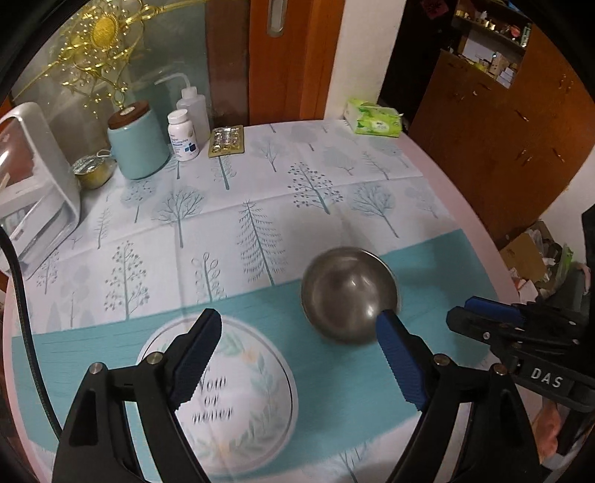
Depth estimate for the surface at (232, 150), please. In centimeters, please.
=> Approximately 40.8 centimeters.
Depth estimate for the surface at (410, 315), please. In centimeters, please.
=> Approximately 27.9 centimeters.
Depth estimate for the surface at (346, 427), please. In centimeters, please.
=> Approximately 20.2 centimeters.
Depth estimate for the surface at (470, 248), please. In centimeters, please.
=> Approximately 35.0 centimeters.
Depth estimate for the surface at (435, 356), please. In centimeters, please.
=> Approximately 7.1 centimeters.
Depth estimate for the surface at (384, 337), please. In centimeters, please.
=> Approximately 10.1 centimeters.
